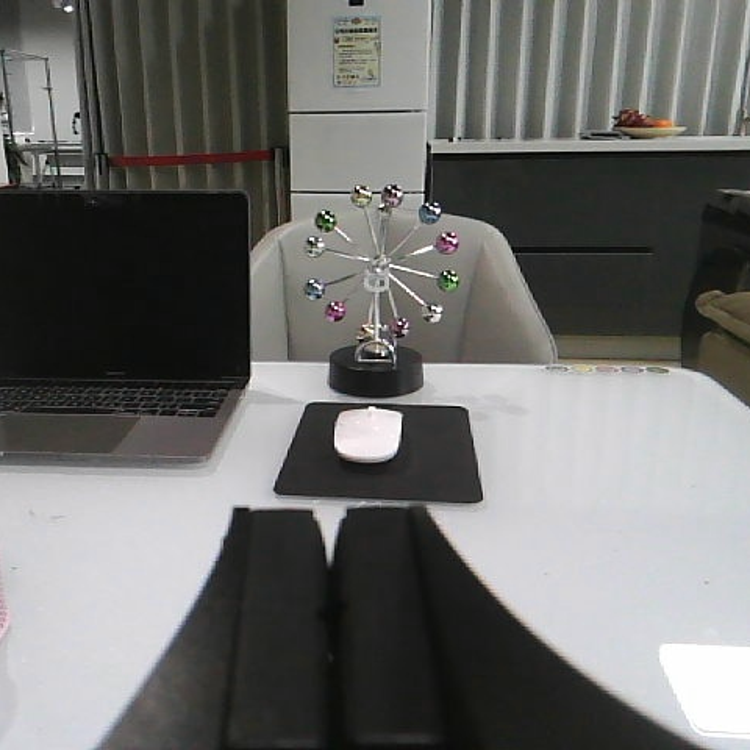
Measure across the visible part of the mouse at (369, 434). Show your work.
Real span ≈ 5.7 cm
Opposite edges: (334, 431), (399, 438)
Span in pixels = √((399 − 334)² + (438 − 431)²) = 65 px
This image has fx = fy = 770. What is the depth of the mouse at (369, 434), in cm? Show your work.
Distance from the camera = focal length × real span ÷ span in pixels = 770 × 5.7 ÷ 65 = 67.5 cm
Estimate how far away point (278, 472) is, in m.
0.641
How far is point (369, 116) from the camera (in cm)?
319.1
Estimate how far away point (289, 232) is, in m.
1.121
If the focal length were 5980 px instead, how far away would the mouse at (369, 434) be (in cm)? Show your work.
Distance from the camera = focal length × real span ÷ span in pixels = 5980 × 5.7 ÷ 65 = 524.4 cm
